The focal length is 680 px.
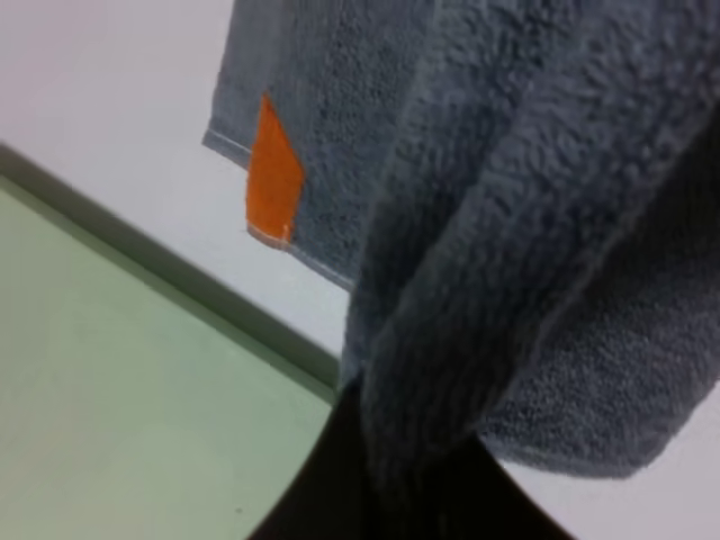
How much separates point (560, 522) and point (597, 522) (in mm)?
13

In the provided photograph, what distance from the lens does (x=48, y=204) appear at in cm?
28.6

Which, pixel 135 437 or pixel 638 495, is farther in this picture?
pixel 135 437

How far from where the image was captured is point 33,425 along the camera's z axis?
0.346 m

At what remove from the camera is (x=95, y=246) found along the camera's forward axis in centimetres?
28.3

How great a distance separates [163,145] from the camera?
25.0cm

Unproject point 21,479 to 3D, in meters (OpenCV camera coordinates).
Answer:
(-0.180, 0.114, 0.368)

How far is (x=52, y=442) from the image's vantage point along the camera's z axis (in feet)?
1.130

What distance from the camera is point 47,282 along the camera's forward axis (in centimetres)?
30.3

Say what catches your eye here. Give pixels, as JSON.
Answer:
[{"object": "pinched cloth", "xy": [496, 281]}]

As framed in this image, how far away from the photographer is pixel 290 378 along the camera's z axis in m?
0.261

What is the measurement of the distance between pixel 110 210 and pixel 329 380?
11.0 centimetres

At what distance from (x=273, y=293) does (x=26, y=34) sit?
0.135m

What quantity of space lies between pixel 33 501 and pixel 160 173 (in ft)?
0.728

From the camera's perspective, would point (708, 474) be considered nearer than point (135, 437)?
Yes

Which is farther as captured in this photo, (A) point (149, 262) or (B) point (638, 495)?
(A) point (149, 262)

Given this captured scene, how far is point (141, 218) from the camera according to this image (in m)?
0.267

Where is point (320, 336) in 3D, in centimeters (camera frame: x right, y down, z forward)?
(-1.4, 2.6, 24.9)
